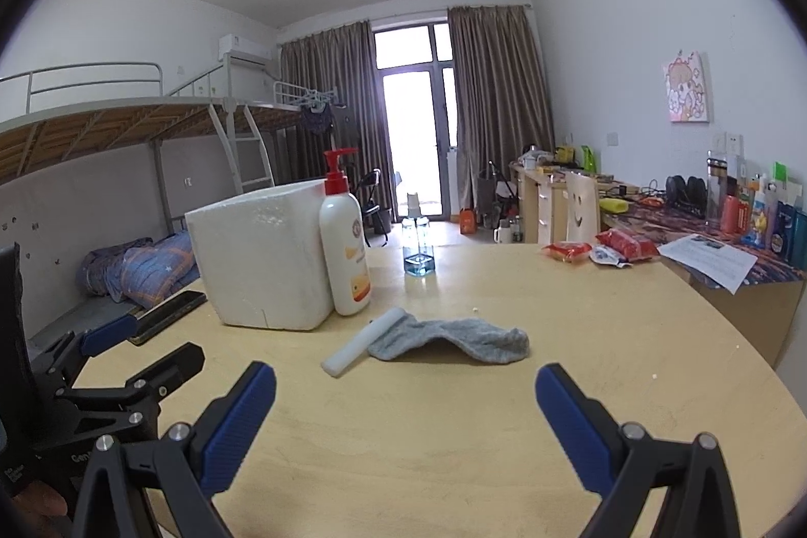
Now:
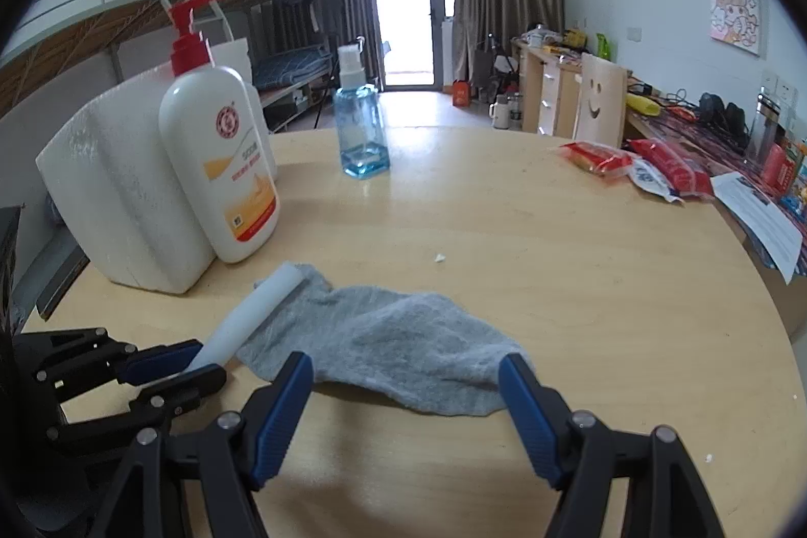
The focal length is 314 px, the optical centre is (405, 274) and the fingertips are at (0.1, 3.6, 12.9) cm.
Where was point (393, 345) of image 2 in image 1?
[458, 331]
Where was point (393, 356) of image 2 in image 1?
[458, 336]
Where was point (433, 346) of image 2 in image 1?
[479, 330]
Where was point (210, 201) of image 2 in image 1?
[345, 272]
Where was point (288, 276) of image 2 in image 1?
[396, 313]
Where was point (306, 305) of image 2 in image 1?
[407, 327]
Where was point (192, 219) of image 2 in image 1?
[325, 283]
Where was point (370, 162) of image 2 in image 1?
[423, 266]
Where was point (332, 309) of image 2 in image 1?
[422, 329]
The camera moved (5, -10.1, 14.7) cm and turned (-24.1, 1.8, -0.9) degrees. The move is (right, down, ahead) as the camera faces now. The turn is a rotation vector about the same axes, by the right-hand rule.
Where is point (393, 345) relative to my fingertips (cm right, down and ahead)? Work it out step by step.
In image 1: (458, 331)
Lens distortion: small
Corrected for the turn = (458, 331) rotated by (24.1, -1.8, 0.9) degrees = (449, 198)
Shift in y = 198 - 345 = -147 px
Pixels from centre = 198 - 274 = -76 px
Depth = (focal length * move down - pixels from centre * move ahead) / shift = (314 * (-10.1) - (-76) * 14.7) / (-147) = (-3171.4 - (-1117.2)) / (-147) = -2054.2 / (-147) = 14.0 cm
Right of the camera = (x - centre x) * depth / focal length = (393 - 405) * 14.0 / 314 = -0.5 cm
Down from the camera = (y - centre y) * depth / focal length = (345 - 274) * 14.0 / 314 = 3.2 cm
From the fingertips = (right, down, depth) - fingertips = (-0.5, 3.2, 14.0) - (0.1, 3.6, 12.9) = (-0.6, -0.4, 1.1) cm
Is that point where the fingertips would close? maybe
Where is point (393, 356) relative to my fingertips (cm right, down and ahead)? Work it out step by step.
In image 1: (458, 336)
Lens distortion: small
Corrected for the turn = (458, 336) rotated by (24.1, -1.8, 0.9) degrees = (448, 203)
Shift in y = 203 - 356 = -153 px
Pixels from centre = 203 - 274 = -71 px
Depth = (focal length * move down - pixels from centre * move ahead) / shift = (314 * (-10.1) - (-71) * 14.7) / (-153) = (-3171.4 - (-1043.7)) / (-153) = -2127.7 / (-153) = 13.9 cm
Right of the camera = (x - centre x) * depth / focal length = (393 - 405) * 13.9 / 314 = -0.5 cm
Down from the camera = (y - centre y) * depth / focal length = (356 - 274) * 13.9 / 314 = 3.6 cm
From the fingertips = (right, down, depth) - fingertips = (-0.5, 3.6, 13.9) - (0.1, 3.6, 12.9) = (-0.6, 0.0, 1.0) cm
Is that point where the fingertips would close? maybe
